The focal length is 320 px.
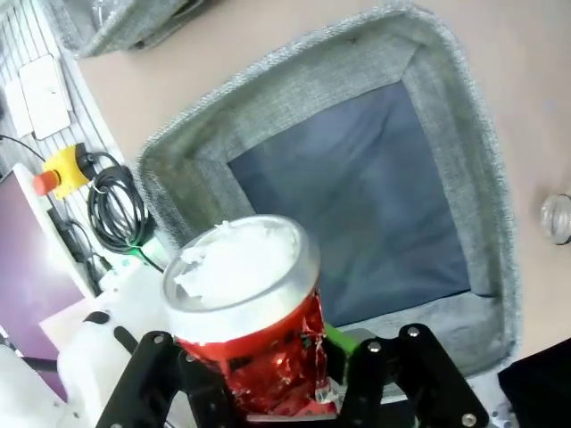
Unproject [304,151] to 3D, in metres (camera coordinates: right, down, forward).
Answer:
(0.015, -0.056, 0.254)

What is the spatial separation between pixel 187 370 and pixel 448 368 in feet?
0.279

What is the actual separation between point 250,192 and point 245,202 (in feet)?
0.037

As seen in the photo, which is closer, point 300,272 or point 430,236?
point 300,272

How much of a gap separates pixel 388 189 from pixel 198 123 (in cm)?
15.4

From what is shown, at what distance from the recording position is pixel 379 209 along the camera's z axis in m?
0.259

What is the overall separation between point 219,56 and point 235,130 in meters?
0.067

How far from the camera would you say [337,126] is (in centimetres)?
23.9

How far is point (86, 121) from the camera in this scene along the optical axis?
45.2cm

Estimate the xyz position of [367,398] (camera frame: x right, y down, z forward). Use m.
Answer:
(0.023, 0.050, 0.080)

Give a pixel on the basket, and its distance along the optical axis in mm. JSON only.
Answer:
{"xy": [312, 76], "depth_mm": 219}

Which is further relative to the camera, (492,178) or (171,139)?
(171,139)

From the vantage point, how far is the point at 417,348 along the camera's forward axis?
0.100m

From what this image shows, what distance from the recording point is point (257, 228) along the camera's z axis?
0.118 metres

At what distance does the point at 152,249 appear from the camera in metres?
0.493

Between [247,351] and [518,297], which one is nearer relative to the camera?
[247,351]

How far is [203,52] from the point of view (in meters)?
0.243

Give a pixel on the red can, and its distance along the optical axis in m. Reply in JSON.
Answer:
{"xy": [250, 312], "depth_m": 0.091}

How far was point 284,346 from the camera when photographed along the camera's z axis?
98 millimetres
